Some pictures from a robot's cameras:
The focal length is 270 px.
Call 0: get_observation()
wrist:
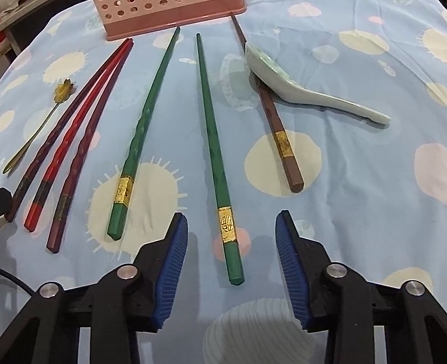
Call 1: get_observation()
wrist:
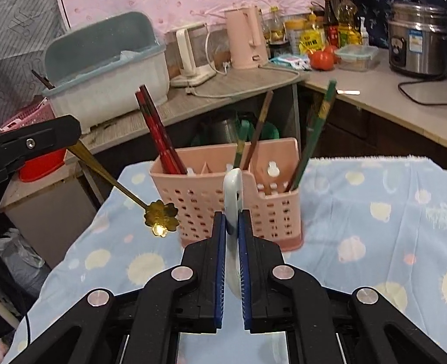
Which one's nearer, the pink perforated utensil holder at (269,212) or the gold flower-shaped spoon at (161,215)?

The gold flower-shaped spoon is closer to the camera.

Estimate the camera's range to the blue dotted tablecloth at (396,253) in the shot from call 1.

About 306 mm.

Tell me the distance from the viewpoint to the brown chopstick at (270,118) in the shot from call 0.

About 173 mm from the camera.

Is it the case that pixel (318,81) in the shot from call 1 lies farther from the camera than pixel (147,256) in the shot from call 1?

Yes.

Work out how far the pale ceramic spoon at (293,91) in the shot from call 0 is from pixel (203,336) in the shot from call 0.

It comes to 156 mm.

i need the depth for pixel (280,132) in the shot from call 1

That's 1059 mm.

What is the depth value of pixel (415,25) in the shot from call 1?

Maybe 588 mm.

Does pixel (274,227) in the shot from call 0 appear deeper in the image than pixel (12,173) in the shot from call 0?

No.

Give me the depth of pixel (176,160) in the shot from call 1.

Roughly 375 mm from the viewpoint.

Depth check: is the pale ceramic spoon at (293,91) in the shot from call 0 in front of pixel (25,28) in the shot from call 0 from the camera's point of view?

Yes.

